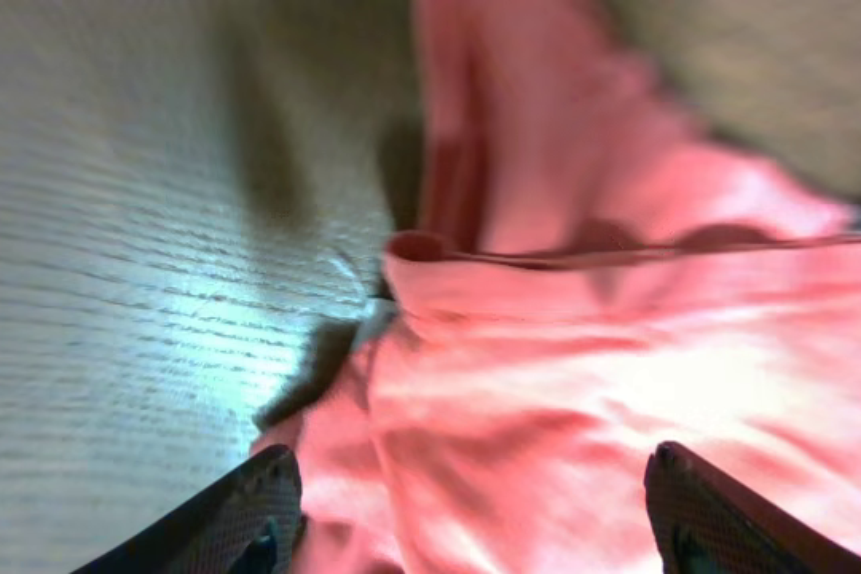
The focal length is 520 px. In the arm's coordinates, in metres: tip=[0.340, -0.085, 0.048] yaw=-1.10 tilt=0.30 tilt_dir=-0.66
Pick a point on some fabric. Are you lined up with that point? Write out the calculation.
Fabric: at (646, 302)
Spot straight below the gripper: (418, 348)
Offset right in the picture: about 0.069 m
Offset up in the picture: about 0.008 m
Picture right, in the arm's axes = (cos(yaw), sin(yaw)) = (cos(-1.10), sin(-1.10)) = (0.454, -0.891)
Picture up, in the arm's axes = (-sin(yaw), cos(yaw)) = (0.891, 0.454)
Move = offset right * picture right + offset up * picture up = 0.069 * (0.454, -0.891) + 0.008 * (0.891, 0.454) = (0.038, -0.058) m
Target = tip + move = (0.340, -0.085) + (0.038, -0.058) = (0.378, -0.143) m
Length of the move = sqrt(0.038^2 + (-0.058)^2) = 0.069 m
Lined up (within 0.02 m)? 0.069 >= 0.02, so no
